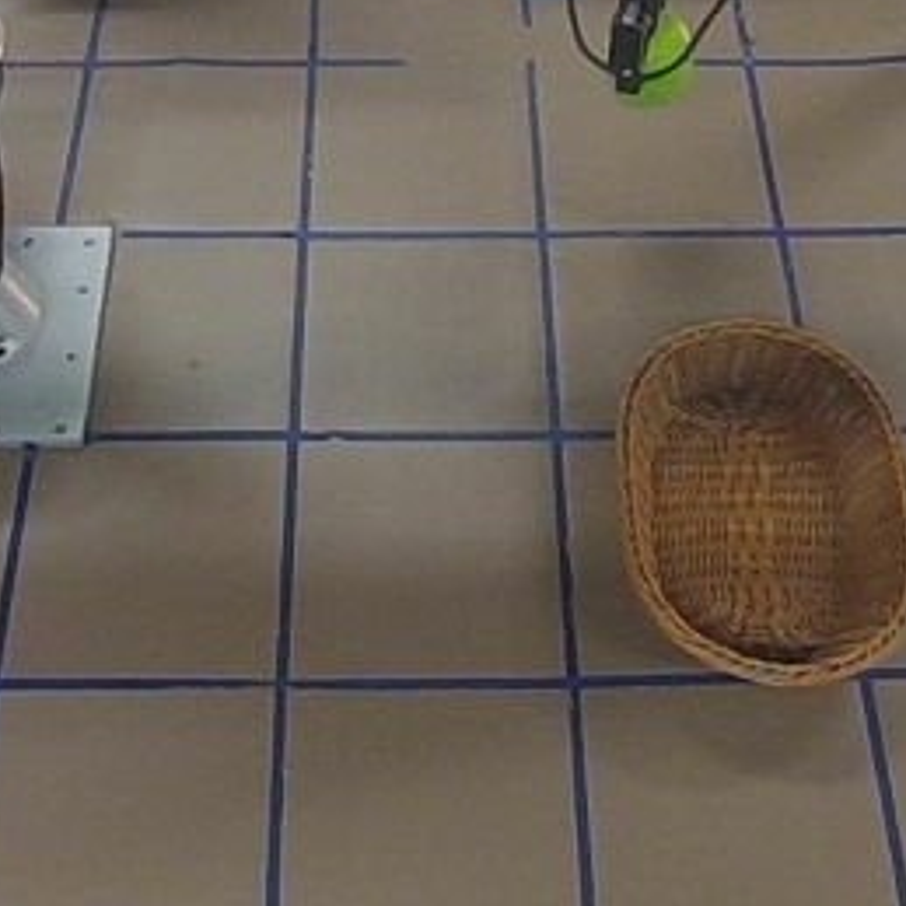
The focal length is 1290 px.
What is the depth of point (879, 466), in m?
1.096
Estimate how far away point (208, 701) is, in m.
1.059
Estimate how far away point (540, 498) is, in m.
1.152
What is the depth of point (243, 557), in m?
1.122
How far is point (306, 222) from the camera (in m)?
1.310
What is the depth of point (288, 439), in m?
1.184
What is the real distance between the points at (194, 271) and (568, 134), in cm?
42.4
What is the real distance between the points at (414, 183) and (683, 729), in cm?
63.1
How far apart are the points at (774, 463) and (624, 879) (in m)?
0.394
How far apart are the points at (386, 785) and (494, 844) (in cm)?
9.7
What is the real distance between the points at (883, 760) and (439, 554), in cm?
39.9
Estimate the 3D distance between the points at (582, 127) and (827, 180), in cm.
26.0
